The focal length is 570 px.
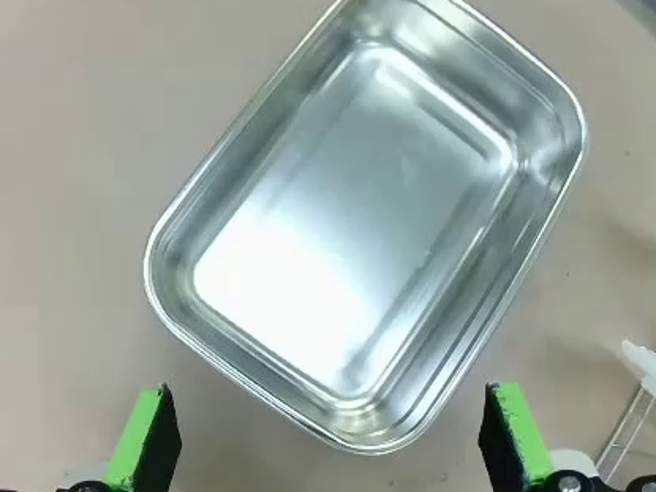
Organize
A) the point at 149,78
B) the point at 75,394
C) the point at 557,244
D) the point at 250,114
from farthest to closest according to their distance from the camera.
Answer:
the point at 557,244, the point at 149,78, the point at 75,394, the point at 250,114

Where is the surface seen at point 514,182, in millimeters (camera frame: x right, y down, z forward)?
(97, -32, 287)

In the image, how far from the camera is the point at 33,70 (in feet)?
0.827

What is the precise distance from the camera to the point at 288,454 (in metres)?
0.252

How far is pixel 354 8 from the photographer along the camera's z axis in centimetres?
24.1

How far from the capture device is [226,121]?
0.266 m

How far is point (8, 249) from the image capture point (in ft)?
0.789

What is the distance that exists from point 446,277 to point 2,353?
0.706 ft

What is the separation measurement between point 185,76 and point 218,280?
0.331ft

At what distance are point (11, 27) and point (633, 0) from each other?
166.4 cm

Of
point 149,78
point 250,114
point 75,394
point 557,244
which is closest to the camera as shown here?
point 250,114

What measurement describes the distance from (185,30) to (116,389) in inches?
6.99

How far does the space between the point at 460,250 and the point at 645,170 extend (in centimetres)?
13.7

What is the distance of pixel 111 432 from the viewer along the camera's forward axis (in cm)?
23.9

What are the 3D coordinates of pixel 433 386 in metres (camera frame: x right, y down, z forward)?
(0.043, 0.056, 0.222)

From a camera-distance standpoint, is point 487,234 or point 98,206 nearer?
point 98,206

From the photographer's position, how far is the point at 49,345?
0.784 feet

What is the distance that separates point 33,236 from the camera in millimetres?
243

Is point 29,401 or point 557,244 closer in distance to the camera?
point 29,401

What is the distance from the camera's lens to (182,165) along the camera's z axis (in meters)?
0.260

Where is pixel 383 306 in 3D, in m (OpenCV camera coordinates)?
(0.026, 0.028, 0.266)

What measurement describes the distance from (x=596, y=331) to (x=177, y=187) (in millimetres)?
230
